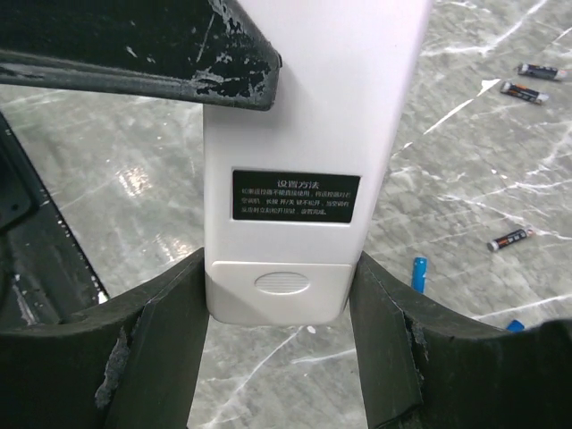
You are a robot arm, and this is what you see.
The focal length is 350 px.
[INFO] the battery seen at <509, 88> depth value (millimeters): 341
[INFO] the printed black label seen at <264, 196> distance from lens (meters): 0.102
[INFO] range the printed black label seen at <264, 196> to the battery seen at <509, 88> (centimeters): 34.5
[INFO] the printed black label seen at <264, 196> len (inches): 1.4
